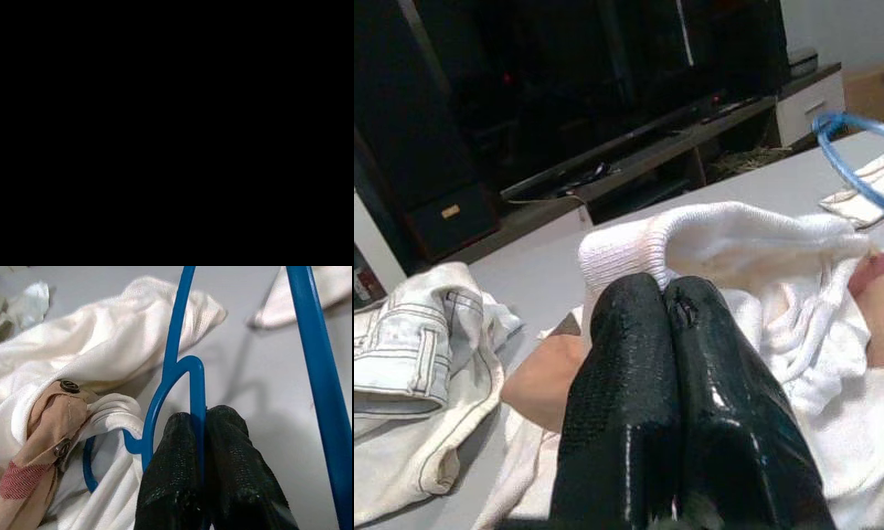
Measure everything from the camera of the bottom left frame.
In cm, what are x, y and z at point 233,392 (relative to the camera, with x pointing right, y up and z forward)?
(4.5, 0.4, 17.9)

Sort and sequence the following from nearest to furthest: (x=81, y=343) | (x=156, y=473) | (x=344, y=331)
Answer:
(x=156, y=473) < (x=344, y=331) < (x=81, y=343)

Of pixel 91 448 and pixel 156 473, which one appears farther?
pixel 91 448

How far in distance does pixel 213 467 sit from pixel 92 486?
0.112 m

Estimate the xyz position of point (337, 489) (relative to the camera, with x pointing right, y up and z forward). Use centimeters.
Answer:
(4.7, -2.6, 6.6)

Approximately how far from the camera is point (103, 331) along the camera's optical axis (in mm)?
234

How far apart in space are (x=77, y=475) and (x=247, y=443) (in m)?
0.128

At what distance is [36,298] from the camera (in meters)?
0.421

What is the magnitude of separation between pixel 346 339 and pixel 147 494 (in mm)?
183

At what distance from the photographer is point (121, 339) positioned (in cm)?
19.7

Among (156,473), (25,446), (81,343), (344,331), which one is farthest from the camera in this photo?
(81,343)

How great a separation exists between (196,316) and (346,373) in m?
0.132

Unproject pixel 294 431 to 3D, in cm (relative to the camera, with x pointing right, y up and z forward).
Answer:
(7.5, -2.1, 14.5)

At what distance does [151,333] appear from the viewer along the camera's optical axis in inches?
8.53

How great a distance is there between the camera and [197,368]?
10.0 centimetres

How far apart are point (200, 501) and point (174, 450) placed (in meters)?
0.016

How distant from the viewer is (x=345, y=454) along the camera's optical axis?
6.5 centimetres

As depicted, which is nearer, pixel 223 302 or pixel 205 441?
pixel 205 441

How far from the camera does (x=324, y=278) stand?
19.2cm

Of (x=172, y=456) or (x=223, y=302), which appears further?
(x=223, y=302)

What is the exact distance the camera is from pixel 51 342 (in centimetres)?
24.8

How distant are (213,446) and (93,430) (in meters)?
0.100

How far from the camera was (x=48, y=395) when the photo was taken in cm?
13.3
